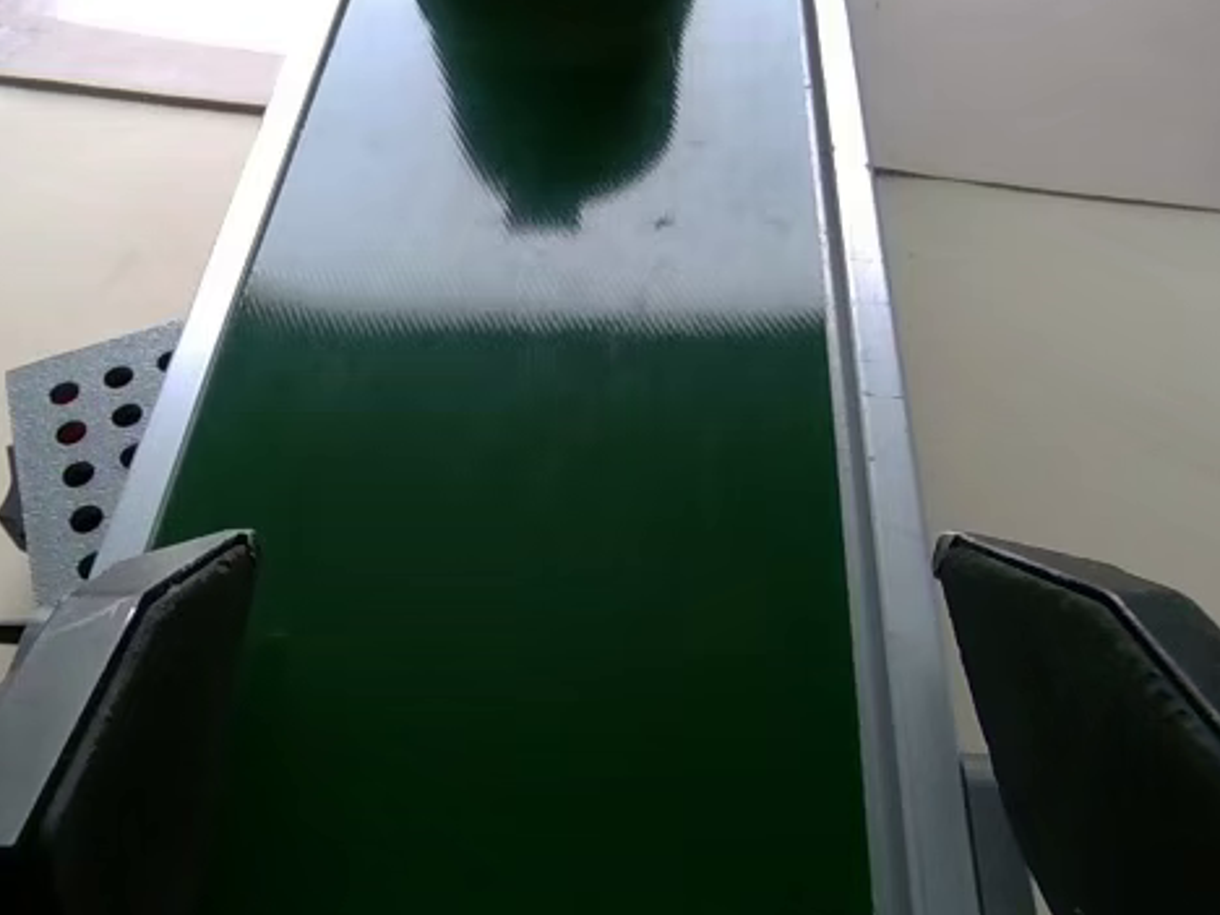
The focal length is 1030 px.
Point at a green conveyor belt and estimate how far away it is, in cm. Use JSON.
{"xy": [543, 835], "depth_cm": 9.5}
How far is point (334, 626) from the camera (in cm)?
10.9
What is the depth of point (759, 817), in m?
0.095
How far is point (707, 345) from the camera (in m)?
0.124
